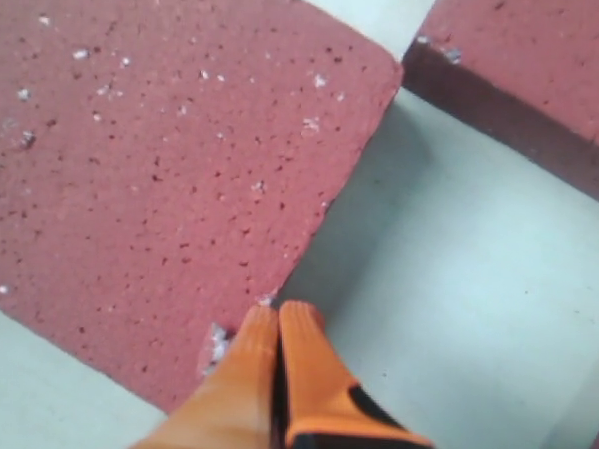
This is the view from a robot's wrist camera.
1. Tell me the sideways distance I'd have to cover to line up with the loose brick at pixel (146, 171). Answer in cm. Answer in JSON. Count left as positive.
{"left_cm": 3.7}
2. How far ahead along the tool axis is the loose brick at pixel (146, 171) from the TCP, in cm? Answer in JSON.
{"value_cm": 3.2}
